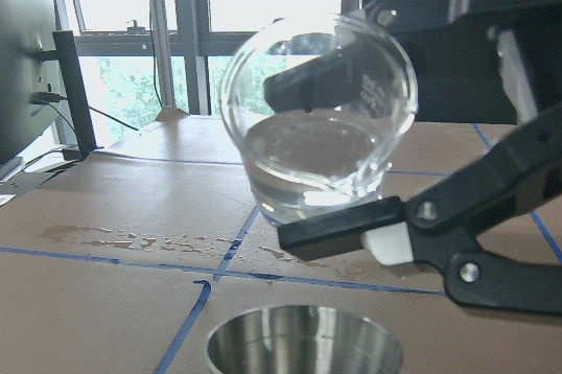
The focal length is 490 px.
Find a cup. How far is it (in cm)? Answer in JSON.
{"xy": [315, 137], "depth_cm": 13.9}
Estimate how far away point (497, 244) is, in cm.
62.0
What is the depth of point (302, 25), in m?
0.137
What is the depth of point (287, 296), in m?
0.527
